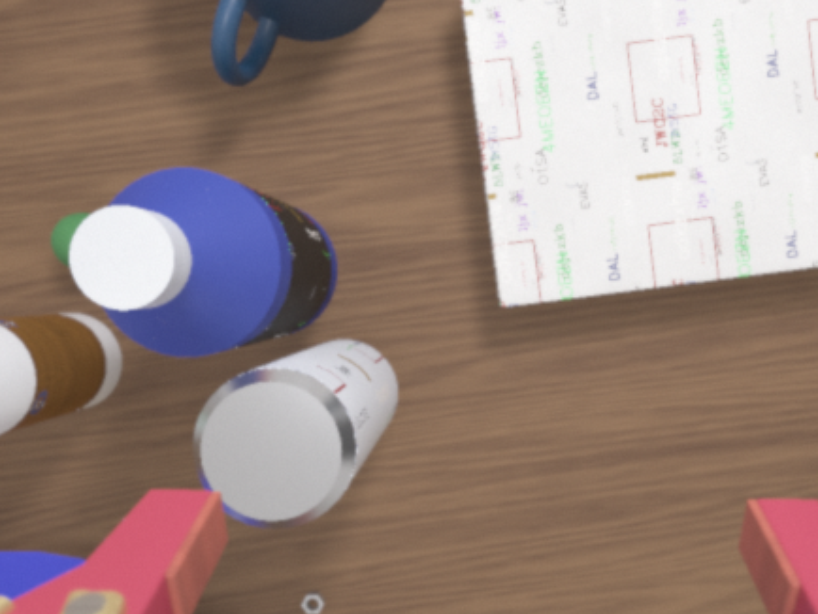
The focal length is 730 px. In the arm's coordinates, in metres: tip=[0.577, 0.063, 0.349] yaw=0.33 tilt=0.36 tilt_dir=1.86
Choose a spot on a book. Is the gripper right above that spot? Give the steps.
Book: at (724, 104)
Spot straight below the gripper: (479, 360)
Offset right in the picture ≈ 0.109 m
Offset up in the picture ≈ 0.119 m
Picture right, in the arm's axes = (cos(yaw), sin(yaw)) = (cos(0.33), sin(0.33)) = (0.946, 0.324)
Picture up, in the arm's axes = (-sin(yaw), cos(yaw)) = (-0.324, 0.946)
Move = offset right × picture right + offset up × picture up = 0.109 × (0.946, 0.324) + 0.119 × (-0.324, 0.946) = (0.065, 0.148) m
New position = tip + move = (0.577, 0.063) + (0.065, 0.148) = (0.642, 0.211) m
Distance to move = √(0.065² + 0.148²) = 0.162 m
Lined up (within 0.02 m)? 0.162 ≥ 0.02, so no
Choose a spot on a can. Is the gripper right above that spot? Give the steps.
Can: at (294, 432)
Spot straight below the gripper: (479, 360)
Offset right in the picture ≈ -0.060 m
Offset up in the picture ≈ -0.010 m
Picture right, in the arm's axes = (cos(yaw), sin(yaw)) = (cos(0.33), sin(0.33)) = (0.946, 0.324)
Picture up, in the arm's axes = (-sin(yaw), cos(yaw)) = (-0.324, 0.946)
Move = offset right × picture right + offset up × picture up = -0.060 × (0.946, 0.324) + (-0.010) × (-0.324, 0.946) = (-0.054, -0.029) m
New position = tip + move = (0.577, 0.063) + (-0.054, -0.029) = (0.523, 0.034) m
Distance to move = √((-0.054)² + (-0.029)²) = 0.061 m
Lined up (within 0.02 m)? 0.061 ≥ 0.02, so no
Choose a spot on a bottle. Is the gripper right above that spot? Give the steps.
Bottle: at (202, 264)
Spot straight below the gripper: (479, 360)
Offset right in the picture ≈ -0.089 m
Offset up in the picture ≈ 0.042 m
Picture right, in the arm's axes = (cos(yaw), sin(yaw)) = (cos(0.33), sin(0.33)) = (0.946, 0.324)
Picture up, in the arm's axes = (-sin(yaw), cos(yaw)) = (-0.324, 0.946)
Move = offset right × picture right + offset up × picture up = -0.089 × (0.946, 0.324) + 0.042 × (-0.324, 0.946) = (-0.098, 0.011) m
New position = tip + move = (0.577, 0.063) + (-0.098, 0.011) = (0.479, 0.074) m
Distance to move = √((-0.098)² + 0.011²) = 0.099 m
Lined up (within 0.02 m)? 0.099 ≥ 0.02, so no
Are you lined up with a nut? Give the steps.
Nut: at (313, 596)
Spot straight below the gripper: (479, 360)
Offset right in the picture ≈ -0.082 m
Offset up in the picture ≈ -0.120 m
Picture right, in the arm's axes = (cos(yaw), sin(yaw)) = (cos(0.33), sin(0.33)) = (0.946, 0.324)
Picture up, in the arm's axes = (-sin(yaw), cos(yaw)) = (-0.324, 0.946)
Move = offset right × picture right + offset up × picture up = -0.082 × (0.946, 0.324) + (-0.120) × (-0.324, 0.946) = (-0.039, -0.140) m
New position = tip + move = (0.577, 0.063) + (-0.039, -0.140) = (0.538, -0.077) m
Distance to move = √((-0.039)² + (-0.140)²) = 0.145 m
Lined up (within 0.02 m)? 0.145 ≥ 0.02, so no
